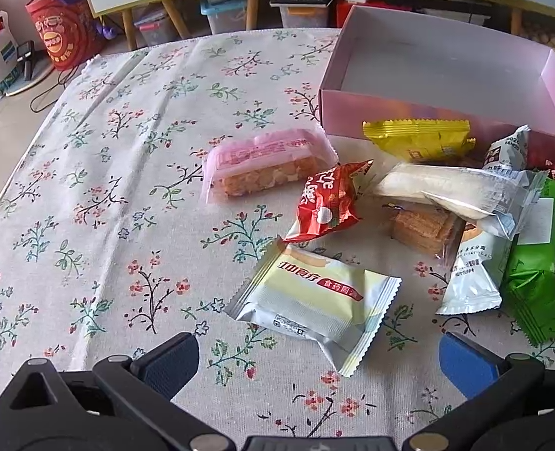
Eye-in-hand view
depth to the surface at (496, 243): 17 cm
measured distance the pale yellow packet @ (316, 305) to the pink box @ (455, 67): 32 cm
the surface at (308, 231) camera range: 23 cm
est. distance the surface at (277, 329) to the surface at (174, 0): 118 cm
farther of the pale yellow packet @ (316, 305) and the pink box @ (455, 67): the pink box
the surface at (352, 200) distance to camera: 22 cm
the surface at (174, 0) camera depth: 101 cm
